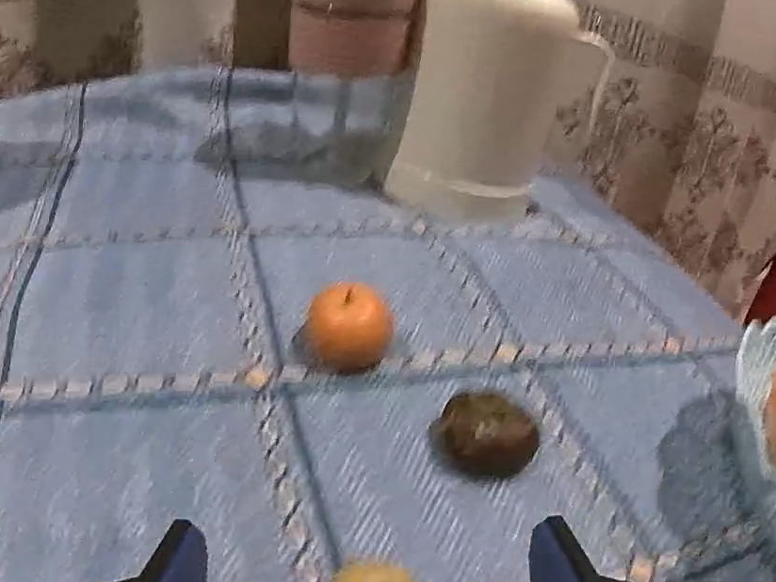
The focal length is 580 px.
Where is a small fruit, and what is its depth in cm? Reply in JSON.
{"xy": [350, 326], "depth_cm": 25.1}
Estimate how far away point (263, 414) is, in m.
0.237
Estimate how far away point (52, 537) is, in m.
0.176
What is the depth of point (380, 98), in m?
0.394
